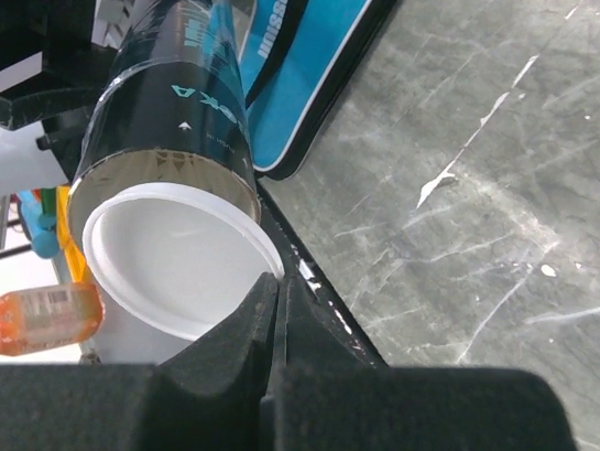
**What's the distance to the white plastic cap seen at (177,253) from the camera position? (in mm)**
157

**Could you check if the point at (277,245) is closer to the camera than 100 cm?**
yes

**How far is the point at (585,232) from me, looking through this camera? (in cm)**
24.4

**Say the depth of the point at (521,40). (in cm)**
26.1

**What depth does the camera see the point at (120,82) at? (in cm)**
18.1

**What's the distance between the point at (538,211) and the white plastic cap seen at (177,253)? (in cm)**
20.1

